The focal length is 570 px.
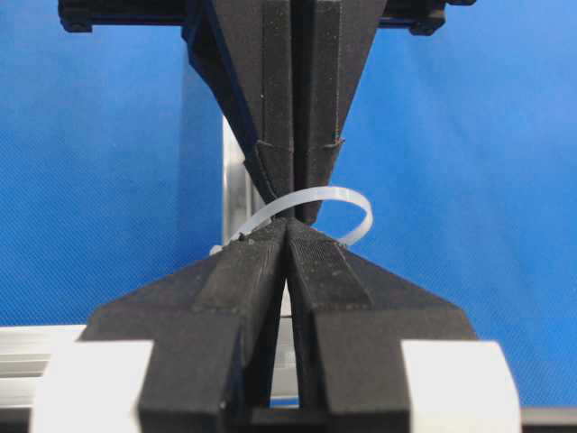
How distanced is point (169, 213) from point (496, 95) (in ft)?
0.625

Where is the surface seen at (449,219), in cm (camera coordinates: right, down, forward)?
(8.0, 0.3, 27.0)

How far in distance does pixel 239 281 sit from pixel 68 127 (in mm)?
209

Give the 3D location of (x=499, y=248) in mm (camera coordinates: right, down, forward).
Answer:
(102, 16, 264)

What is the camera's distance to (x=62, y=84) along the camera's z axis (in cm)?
28.9

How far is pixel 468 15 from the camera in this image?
0.349 m

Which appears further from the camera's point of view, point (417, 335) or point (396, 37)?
point (396, 37)

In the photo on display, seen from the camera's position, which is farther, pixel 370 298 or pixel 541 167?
pixel 541 167

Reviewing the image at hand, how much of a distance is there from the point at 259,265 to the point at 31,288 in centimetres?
15.6

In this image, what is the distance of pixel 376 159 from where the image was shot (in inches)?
11.18

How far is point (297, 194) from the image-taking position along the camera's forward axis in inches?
6.60

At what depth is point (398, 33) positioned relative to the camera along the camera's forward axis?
334 mm

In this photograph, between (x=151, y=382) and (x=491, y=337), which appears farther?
(x=491, y=337)

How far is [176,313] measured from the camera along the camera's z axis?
0.075m

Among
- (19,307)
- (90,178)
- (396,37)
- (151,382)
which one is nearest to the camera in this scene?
(151,382)

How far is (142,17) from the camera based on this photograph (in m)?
0.183

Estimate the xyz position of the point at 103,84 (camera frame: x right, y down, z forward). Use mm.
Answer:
(-89, -65, 291)

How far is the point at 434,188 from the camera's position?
27.8 centimetres

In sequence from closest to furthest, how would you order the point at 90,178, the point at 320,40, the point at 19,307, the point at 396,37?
the point at 320,40 < the point at 19,307 < the point at 90,178 < the point at 396,37

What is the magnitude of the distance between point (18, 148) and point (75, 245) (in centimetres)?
6.1

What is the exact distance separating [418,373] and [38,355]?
16.6 centimetres

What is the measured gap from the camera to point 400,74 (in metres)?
0.317
